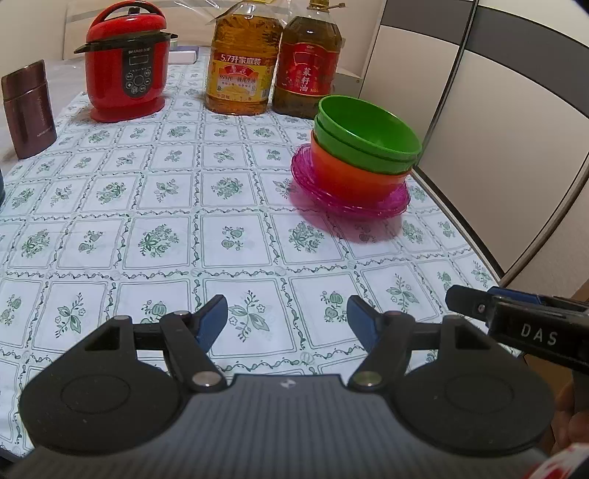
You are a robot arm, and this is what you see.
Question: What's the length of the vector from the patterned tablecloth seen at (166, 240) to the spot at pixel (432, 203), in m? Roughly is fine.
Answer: about 0.45 m

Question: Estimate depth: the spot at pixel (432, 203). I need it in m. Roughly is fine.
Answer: about 0.46 m

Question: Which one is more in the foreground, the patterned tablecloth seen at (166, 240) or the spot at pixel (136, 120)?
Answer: the patterned tablecloth seen at (166, 240)

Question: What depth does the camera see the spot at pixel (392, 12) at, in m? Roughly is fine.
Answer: about 1.40 m

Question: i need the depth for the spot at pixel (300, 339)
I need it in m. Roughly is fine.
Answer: about 0.23 m

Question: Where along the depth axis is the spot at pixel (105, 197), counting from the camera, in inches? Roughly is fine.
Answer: about 13 in

